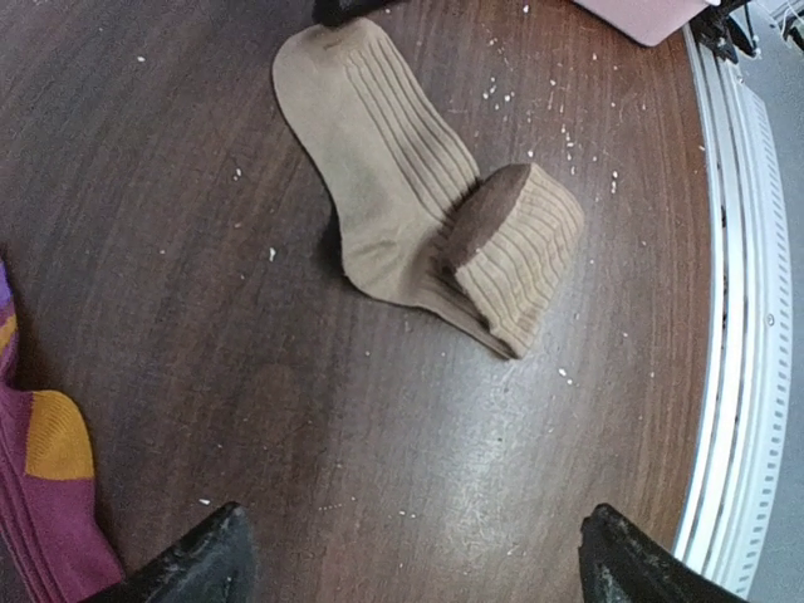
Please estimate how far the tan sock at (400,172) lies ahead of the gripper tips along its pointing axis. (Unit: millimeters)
roughly 161 mm
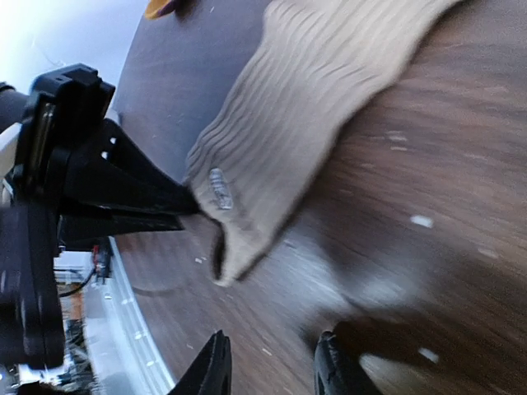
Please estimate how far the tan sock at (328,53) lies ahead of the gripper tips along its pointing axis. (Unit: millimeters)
roughly 56 mm
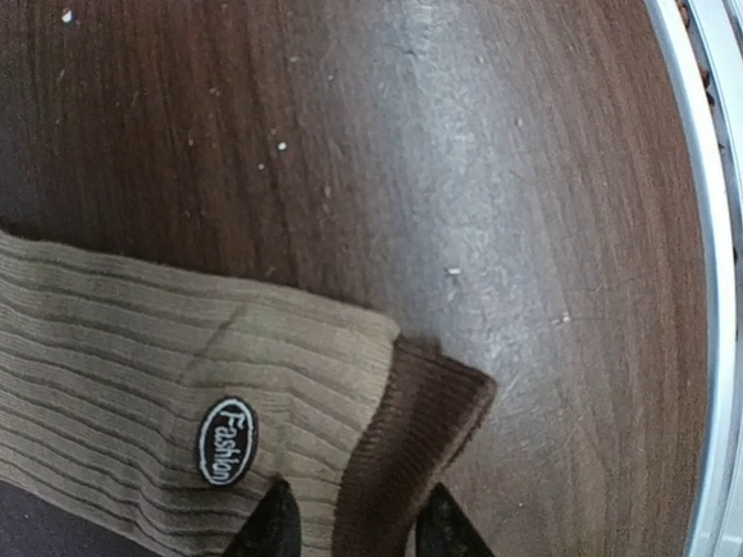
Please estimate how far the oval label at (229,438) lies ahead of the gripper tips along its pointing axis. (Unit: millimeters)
roughly 7 mm
